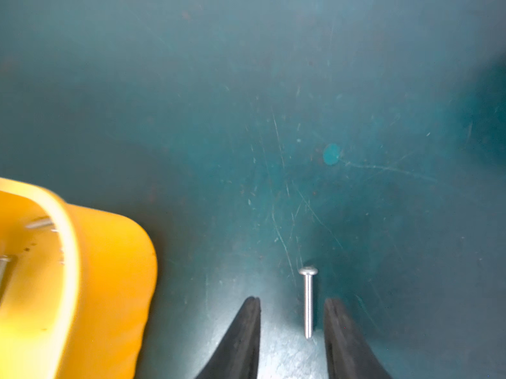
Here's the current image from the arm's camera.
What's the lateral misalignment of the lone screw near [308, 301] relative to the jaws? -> right: 0.016 m
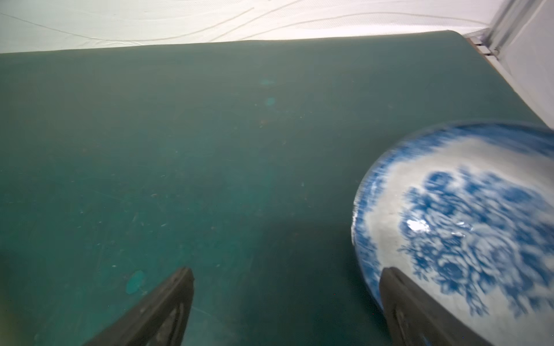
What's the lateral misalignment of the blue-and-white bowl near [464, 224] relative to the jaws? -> right: 0.129 m
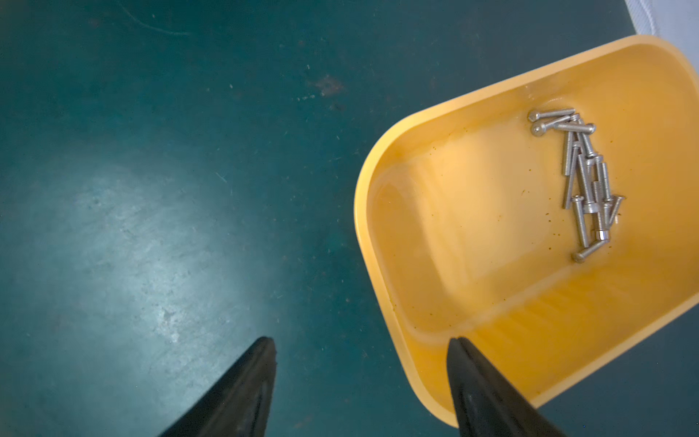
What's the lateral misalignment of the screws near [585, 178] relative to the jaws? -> right: 0.210 m
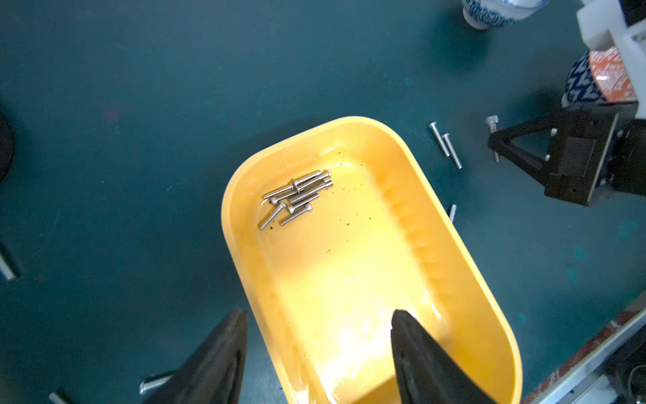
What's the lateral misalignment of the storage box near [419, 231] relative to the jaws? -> right: 0.092 m
